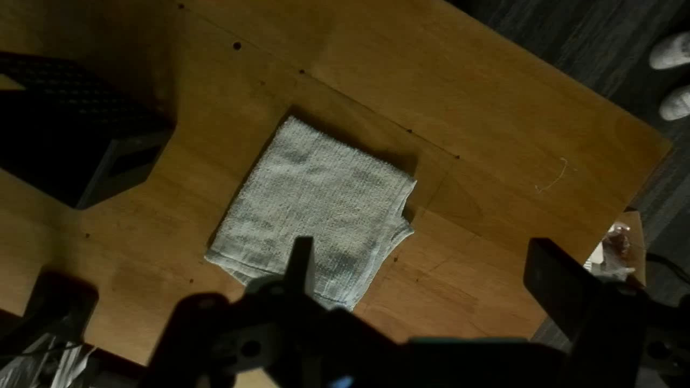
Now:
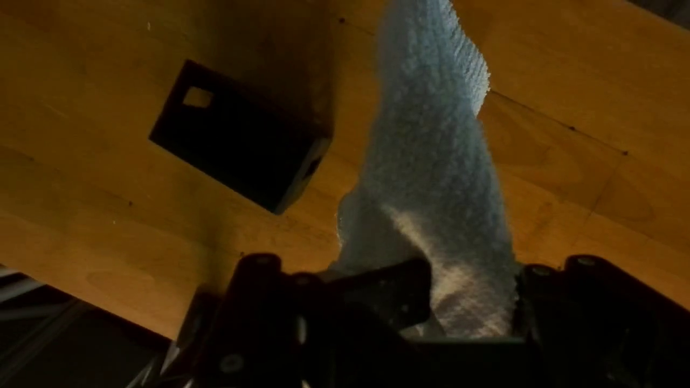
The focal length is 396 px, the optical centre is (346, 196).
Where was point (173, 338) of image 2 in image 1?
[22, 317]
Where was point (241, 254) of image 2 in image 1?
[87, 236]
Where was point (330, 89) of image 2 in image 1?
[172, 76]
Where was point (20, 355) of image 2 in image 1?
out of view
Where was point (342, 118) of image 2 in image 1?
[185, 106]
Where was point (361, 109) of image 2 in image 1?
[205, 98]
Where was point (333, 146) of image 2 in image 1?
[178, 134]
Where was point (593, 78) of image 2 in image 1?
[430, 84]
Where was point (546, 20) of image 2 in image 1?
[386, 24]
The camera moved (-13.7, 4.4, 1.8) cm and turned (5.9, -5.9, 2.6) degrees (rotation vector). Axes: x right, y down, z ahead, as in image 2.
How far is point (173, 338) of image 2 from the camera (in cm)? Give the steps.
Same point in image 1: (22, 317)
Lens distortion: small
With the camera's turn undone = (22, 317) rotated by (-5.9, 5.9, -2.6) degrees = (81, 366)
Parallax in x = 81 - 173 = -92 px
Pixels from centre = 81 - 346 = -265 px
Depth = (focal length * move right - pixels from centre * move ahead) / parallax = (396 * (-13.7) - (-265) * 1.8) / (-92) = (-5425.2 - (-477)) / (-92) = -4948.2 / (-92) = 53.8 cm
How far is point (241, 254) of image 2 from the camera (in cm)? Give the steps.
Same point in image 1: (87, 236)
Lens distortion: small
With the camera's turn undone = (87, 236) rotated by (-5.9, 5.9, -2.6) degrees = (141, 285)
Parallax in x = 141 - 241 = -100 px
Pixels from centre = 141 - 346 = -205 px
Depth = (focal length * move right - pixels from centre * move ahead) / parallax = (396 * (-13.7) - (-205) * 1.8) / (-100) = (-5425.2 - (-369)) / (-100) = -5056.2 / (-100) = 50.6 cm
